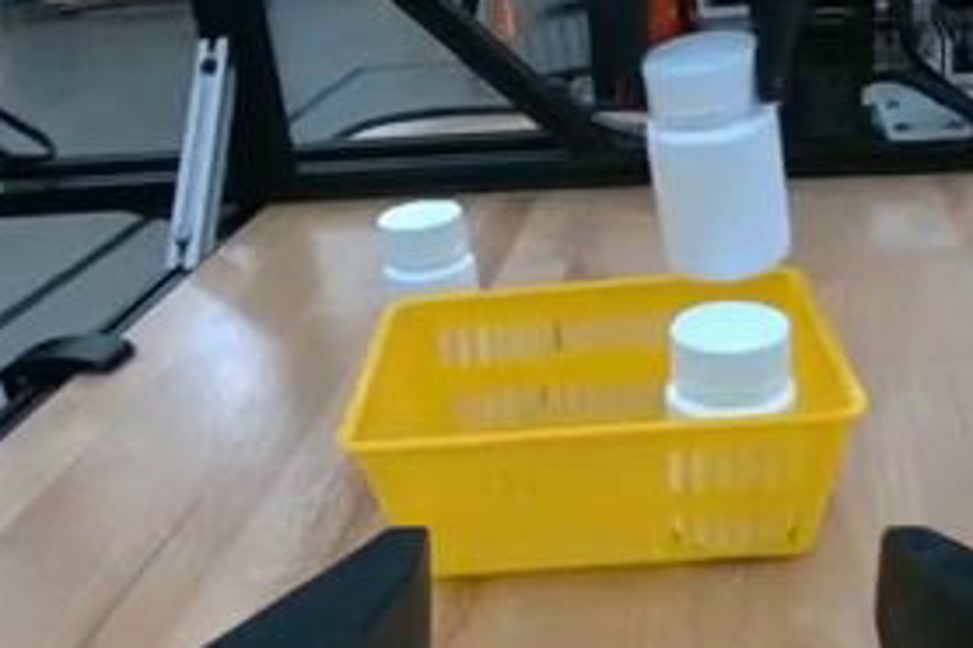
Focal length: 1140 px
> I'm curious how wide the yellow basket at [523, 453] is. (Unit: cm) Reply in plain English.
Width-wise, the yellow basket at [523, 453] comes in at 15.3cm.
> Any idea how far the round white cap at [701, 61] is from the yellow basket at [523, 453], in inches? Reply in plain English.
The Euclidean distance from the round white cap at [701, 61] to the yellow basket at [523, 453] measures 5.0in.
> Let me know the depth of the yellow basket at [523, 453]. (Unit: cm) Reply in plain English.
The distance from the camera to the yellow basket at [523, 453] is 32.5cm.
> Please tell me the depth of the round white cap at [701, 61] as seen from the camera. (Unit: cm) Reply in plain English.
The distance from the camera to the round white cap at [701, 61] is 33.4cm.
